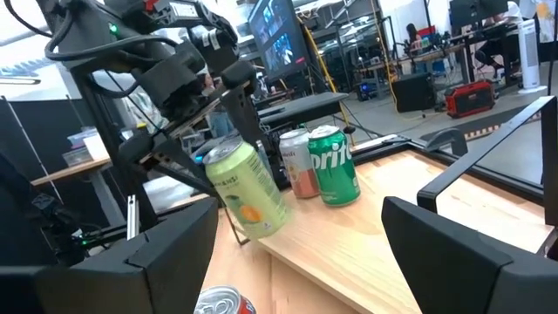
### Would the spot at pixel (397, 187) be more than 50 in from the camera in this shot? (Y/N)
N.

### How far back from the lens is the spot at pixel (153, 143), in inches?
13.2 in.

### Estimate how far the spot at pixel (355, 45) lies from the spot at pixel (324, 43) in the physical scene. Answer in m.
0.520 m.

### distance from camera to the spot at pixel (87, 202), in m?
2.417 m.

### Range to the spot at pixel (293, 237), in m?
0.422 m.

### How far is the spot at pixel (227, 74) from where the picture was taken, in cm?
34.6 cm.

